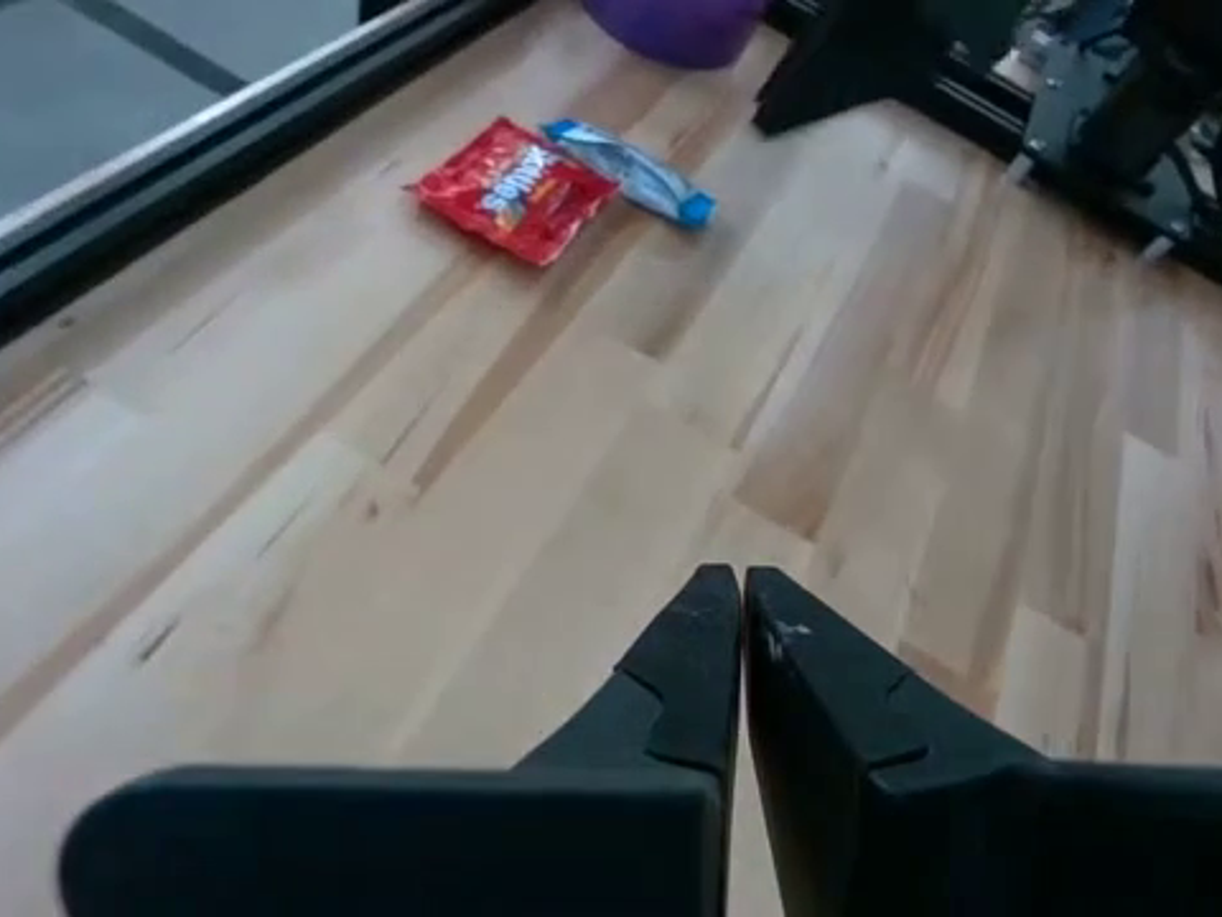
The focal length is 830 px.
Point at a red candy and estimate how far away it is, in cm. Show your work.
Position in the image: (520, 194)
Edge pixels: (455, 156), (578, 229)
Apparent size = sqrt((578 - 455)^2 + (229 - 156)^2) = 143 px
Physical size ≈ 6.8 cm
Distance = focal length * physical size / apparent size = 830 * 6.8 / 143 = 39.5 cm
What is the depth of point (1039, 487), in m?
0.390
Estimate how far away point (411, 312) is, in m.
0.330
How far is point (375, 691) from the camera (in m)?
0.247
